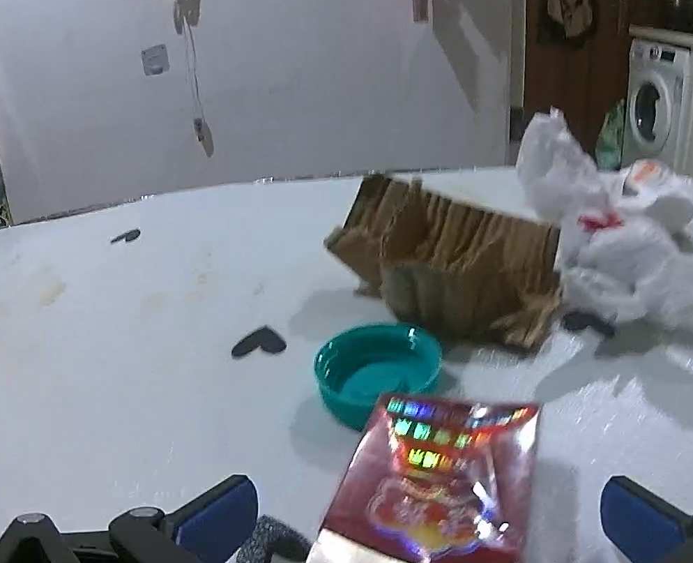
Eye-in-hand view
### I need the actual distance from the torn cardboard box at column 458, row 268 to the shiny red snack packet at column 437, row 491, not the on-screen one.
approx. 4.1 inches

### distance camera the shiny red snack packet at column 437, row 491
approx. 5.2 inches

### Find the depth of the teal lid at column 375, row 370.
approx. 8.6 inches

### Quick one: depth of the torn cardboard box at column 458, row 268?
approx. 8.4 inches

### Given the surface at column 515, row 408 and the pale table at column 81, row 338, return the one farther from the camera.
the pale table at column 81, row 338

